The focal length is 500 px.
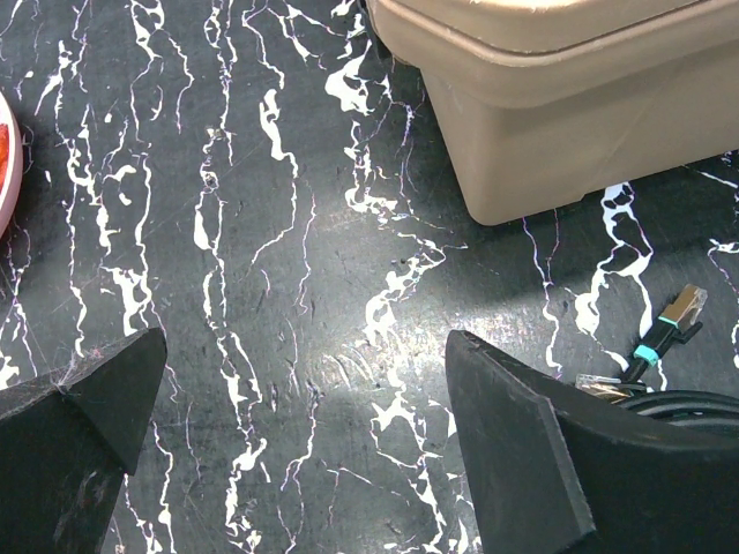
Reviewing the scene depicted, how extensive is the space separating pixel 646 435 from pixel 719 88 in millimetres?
167

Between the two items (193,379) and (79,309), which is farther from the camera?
(79,309)

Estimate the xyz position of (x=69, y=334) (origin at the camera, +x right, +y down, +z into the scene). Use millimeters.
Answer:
(-192, 37, 304)

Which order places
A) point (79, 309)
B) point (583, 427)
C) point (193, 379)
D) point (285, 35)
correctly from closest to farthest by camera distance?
point (583, 427) → point (193, 379) → point (79, 309) → point (285, 35)

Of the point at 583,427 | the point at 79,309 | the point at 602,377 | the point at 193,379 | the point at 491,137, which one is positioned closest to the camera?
the point at 583,427

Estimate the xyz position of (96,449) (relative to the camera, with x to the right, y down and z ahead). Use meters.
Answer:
(-0.058, 0.037, 0.101)

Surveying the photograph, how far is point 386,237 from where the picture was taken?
0.290m

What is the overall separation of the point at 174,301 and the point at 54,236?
108 millimetres

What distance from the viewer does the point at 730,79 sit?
0.179 metres

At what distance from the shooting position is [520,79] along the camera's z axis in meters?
0.117

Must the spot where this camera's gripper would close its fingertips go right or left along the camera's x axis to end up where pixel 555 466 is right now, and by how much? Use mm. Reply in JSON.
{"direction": "right", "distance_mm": 51}

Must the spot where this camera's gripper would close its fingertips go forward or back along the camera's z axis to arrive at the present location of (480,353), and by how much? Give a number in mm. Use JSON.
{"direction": "back", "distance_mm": 28}

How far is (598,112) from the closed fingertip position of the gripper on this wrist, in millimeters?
126

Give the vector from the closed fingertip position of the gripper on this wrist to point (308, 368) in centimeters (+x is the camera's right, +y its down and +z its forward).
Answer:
(-1.3, 3.2, 12.9)

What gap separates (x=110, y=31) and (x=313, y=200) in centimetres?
22.2

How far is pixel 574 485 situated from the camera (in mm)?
77

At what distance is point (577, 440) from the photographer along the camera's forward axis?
75 millimetres

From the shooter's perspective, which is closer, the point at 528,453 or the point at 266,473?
the point at 528,453

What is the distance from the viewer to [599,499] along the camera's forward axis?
7.0cm

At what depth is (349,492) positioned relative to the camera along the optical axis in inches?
10.15

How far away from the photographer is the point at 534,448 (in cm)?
9.0

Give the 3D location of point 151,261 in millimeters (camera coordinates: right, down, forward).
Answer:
(-139, -10, 308)

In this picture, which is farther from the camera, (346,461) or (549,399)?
(346,461)

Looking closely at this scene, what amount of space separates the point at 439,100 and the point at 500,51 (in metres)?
0.142

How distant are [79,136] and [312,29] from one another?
182 mm

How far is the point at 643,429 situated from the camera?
7.5 cm

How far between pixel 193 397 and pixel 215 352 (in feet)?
0.094
